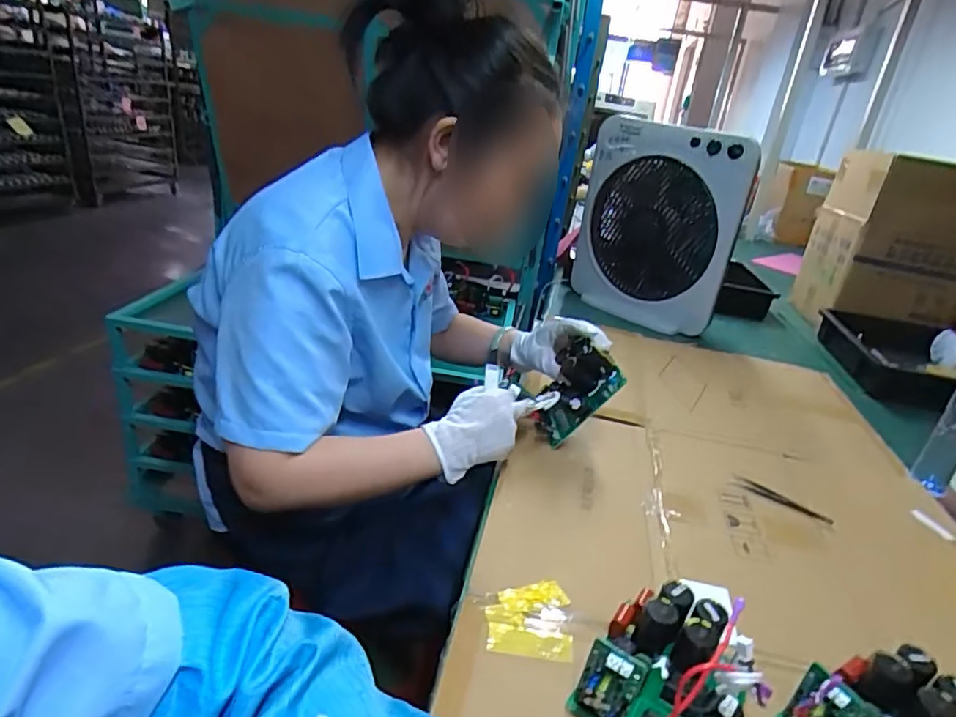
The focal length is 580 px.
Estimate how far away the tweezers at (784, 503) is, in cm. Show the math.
Edge pixels: (735, 478), (832, 524)
Physical span across the line of sight ≈ 14.1 cm
Apparent span = sqrt((832 - 735)^2 + (524 - 478)^2) = 107 px
Distance = focal length * physical span / apparent span = 580 * 14.1 / 107 = 76.4 cm
